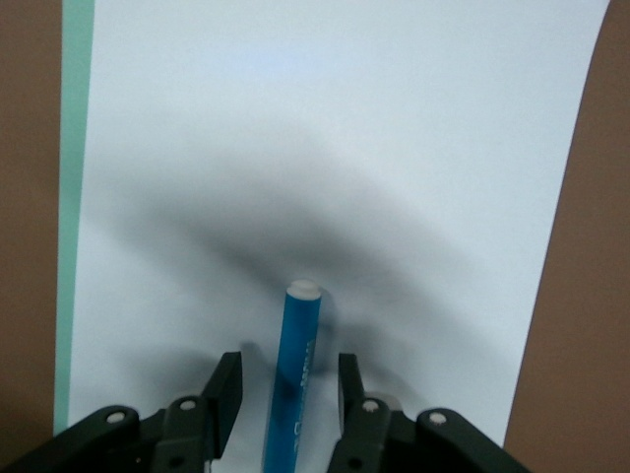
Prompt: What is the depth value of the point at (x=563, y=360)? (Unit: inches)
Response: 7.2in

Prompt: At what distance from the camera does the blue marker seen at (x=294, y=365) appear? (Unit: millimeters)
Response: 166mm

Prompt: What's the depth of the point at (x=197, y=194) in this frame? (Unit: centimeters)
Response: 17.0cm

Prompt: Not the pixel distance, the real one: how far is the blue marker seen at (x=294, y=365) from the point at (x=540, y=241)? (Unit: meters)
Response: 0.125m

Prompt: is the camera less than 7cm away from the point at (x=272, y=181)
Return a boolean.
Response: false

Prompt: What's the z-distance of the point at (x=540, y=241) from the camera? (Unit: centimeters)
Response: 17.3cm

